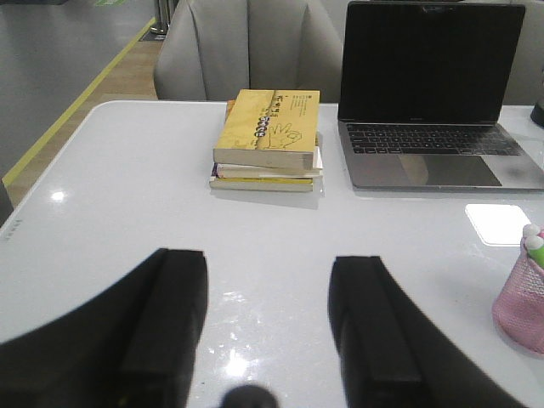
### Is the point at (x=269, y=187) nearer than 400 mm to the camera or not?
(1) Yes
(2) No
2

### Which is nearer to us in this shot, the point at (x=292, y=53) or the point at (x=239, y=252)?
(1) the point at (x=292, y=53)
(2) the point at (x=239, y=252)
2

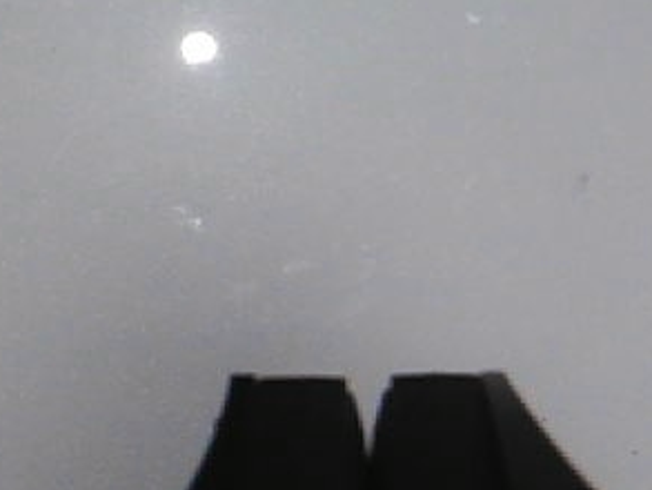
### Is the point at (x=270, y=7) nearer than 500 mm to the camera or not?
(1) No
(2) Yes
2

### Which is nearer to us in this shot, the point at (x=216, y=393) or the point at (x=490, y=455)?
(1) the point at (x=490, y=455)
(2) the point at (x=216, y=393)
1

